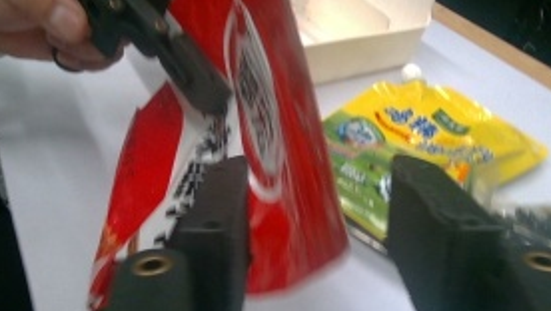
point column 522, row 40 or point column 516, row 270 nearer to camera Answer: Point column 516, row 270
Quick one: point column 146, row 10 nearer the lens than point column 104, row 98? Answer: Yes
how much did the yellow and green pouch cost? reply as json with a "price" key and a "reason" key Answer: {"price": null, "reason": "can't tell what it cost from the photo"}
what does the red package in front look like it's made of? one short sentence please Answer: it looks like shiny plastic film.
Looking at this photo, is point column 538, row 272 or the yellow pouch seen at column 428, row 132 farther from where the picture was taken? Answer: The yellow pouch seen at column 428, row 132
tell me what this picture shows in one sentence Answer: a hand holds a dark tool against a shiny red package over a white table, with a yellow and green pouch and a pale open box behind it and dark gripper fingers in the foreground.
